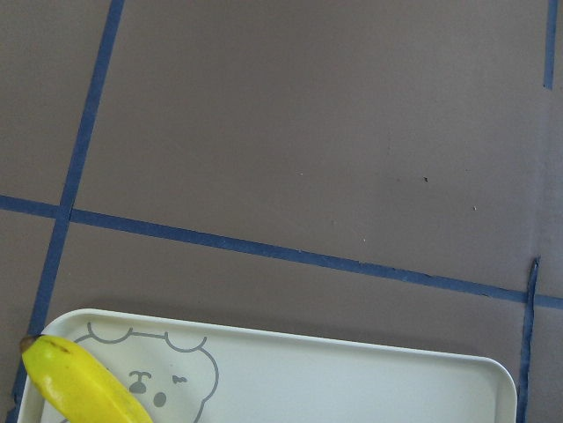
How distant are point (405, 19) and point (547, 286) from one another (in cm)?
28.1

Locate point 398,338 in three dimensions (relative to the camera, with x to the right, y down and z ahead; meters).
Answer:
(0.098, 0.105, 0.345)

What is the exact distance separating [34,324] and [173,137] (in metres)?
0.17

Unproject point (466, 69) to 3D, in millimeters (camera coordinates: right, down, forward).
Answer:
(175, -137, 387)

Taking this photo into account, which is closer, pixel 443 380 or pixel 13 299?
pixel 13 299

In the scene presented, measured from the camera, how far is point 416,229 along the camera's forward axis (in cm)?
35.9

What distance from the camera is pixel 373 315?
1.125ft

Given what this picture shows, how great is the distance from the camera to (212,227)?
1.069 ft

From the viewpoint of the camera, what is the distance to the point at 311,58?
0.36 metres

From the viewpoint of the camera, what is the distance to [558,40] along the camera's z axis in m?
0.41

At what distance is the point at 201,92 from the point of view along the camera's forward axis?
1.104 ft

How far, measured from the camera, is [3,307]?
0.29m

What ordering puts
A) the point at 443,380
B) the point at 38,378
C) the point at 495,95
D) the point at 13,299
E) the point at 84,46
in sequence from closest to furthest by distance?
the point at 38,378 < the point at 13,299 < the point at 84,46 < the point at 443,380 < the point at 495,95

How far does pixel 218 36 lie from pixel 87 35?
103 millimetres

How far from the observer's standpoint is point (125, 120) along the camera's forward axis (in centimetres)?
32.2

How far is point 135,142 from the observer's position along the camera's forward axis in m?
0.32

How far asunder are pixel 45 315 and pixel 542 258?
1.391 feet

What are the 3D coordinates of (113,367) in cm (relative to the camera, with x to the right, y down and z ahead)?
(-12.3, 11.2, 29.8)

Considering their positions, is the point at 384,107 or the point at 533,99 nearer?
the point at 384,107

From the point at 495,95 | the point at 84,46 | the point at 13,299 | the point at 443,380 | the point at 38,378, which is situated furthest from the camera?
the point at 495,95

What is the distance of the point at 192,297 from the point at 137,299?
40mm

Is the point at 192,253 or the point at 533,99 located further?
the point at 533,99

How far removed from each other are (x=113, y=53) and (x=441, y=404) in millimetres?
393
